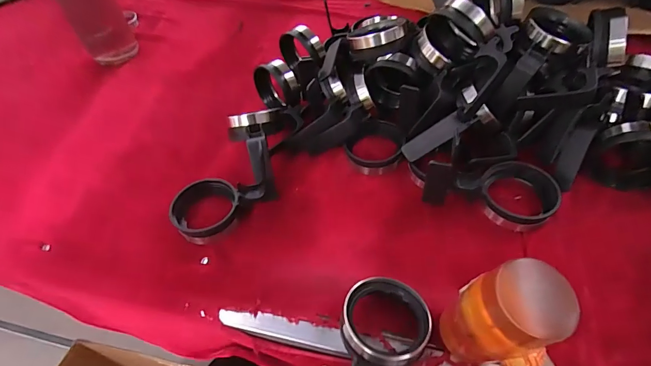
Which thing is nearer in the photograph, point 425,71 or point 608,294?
point 608,294

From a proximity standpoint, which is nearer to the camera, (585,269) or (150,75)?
(585,269)

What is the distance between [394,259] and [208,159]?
0.27 m

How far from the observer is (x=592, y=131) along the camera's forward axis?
37.0 cm

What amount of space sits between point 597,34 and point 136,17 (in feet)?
2.51

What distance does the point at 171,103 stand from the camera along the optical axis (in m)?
0.56

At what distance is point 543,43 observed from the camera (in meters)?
0.39

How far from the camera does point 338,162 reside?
0.45m

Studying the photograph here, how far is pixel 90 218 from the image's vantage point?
42.0cm

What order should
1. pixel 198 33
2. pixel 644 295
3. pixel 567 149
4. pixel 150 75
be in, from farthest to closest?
pixel 198 33 → pixel 150 75 → pixel 567 149 → pixel 644 295

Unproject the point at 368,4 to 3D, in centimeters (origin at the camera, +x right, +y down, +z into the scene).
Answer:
(8.1, -33.7, 69.1)

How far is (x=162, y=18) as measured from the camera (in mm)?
730

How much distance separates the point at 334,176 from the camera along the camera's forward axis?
437 mm

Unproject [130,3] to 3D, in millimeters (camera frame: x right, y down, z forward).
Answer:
(-425, -391, 796)

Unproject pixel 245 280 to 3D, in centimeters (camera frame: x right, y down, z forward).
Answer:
(-7.9, 9.5, 35.8)

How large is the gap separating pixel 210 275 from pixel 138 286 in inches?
2.89

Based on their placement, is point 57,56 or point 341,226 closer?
point 341,226

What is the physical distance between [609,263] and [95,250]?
19.93 inches

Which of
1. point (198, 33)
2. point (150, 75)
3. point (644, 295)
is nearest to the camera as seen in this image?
point (644, 295)

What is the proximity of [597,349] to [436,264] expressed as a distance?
5.32 inches

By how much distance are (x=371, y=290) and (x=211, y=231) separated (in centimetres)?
18.5

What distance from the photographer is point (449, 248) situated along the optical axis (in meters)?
0.36

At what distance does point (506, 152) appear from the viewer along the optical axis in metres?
0.40
